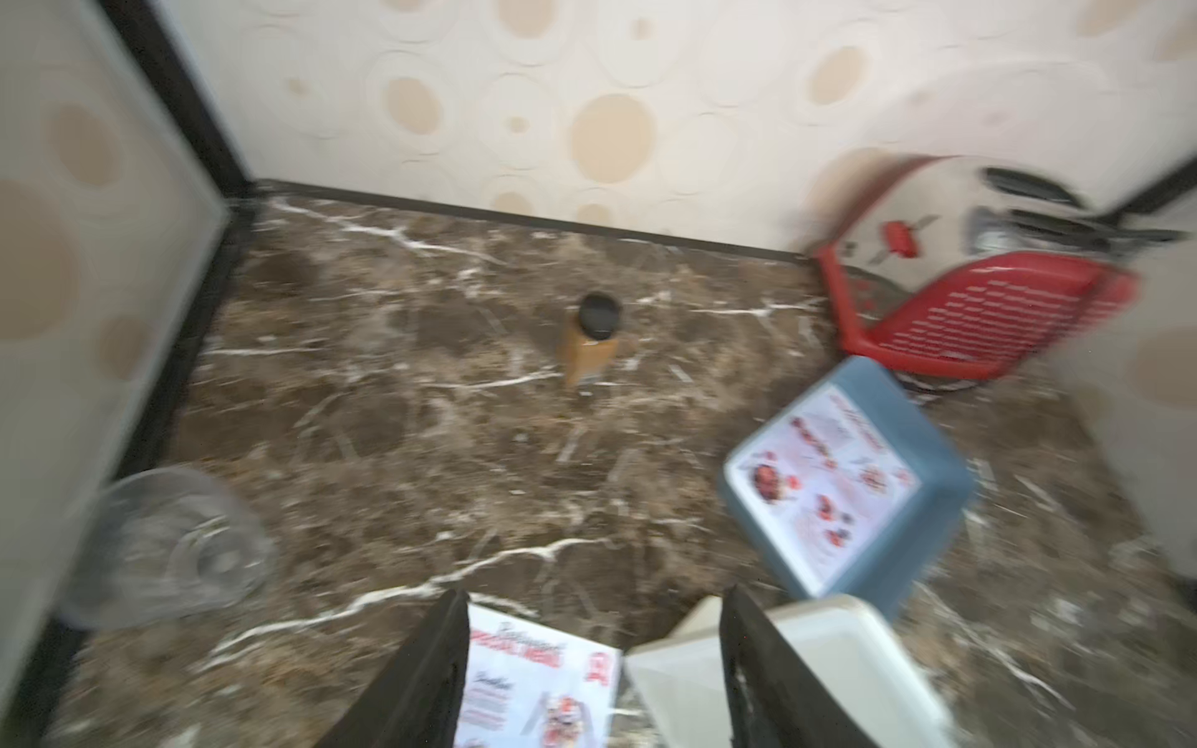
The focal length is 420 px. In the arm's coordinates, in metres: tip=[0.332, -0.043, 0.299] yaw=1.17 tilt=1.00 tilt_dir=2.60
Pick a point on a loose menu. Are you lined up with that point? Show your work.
Loose menu: at (537, 680)
Where the gripper would land if lowered straight down: (518, 623)
Offset right in the picture: about 0.018 m
Offset up in the picture: about -0.037 m
Picture right, in the arm's axes = (cos(yaw), sin(yaw)) = (cos(1.17), sin(1.17)) = (0.390, 0.921)
Picture up, in the arm's axes = (-sin(yaw), cos(yaw)) = (-0.921, 0.390)
Move = offset right * picture right + offset up * picture up = 0.018 * (0.390, 0.921) + (-0.037) * (-0.921, 0.390) = (0.041, 0.002) m
New position = tip + move = (0.332, -0.043) + (0.041, 0.002) = (0.373, -0.041) m
Length of the move = sqrt(0.041^2 + 0.002^2) = 0.041 m
Lined up (within 0.02 m)? 0.041 >= 0.02, so no
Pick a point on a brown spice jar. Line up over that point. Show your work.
Brown spice jar: at (593, 343)
Where the gripper would land if lowered straight down: (518, 623)
Offset right in the picture: about 0.043 m
Offset up in the picture: about 0.204 m
Picture right, in the arm's axes = (cos(yaw), sin(yaw)) = (cos(1.17), sin(1.17)) = (0.390, 0.921)
Picture up, in the arm's axes = (-sin(yaw), cos(yaw)) = (-0.921, 0.390)
Move = offset right * picture right + offset up * picture up = 0.043 * (0.390, 0.921) + 0.204 * (-0.921, 0.390) = (-0.171, 0.119) m
New position = tip + move = (0.332, -0.043) + (-0.171, 0.119) = (0.161, 0.076) m
Length of the move = sqrt((-0.171)^2 + 0.119^2) = 0.208 m
Lined up to begin with (within 0.02 m)? 0.208 >= 0.02, so no
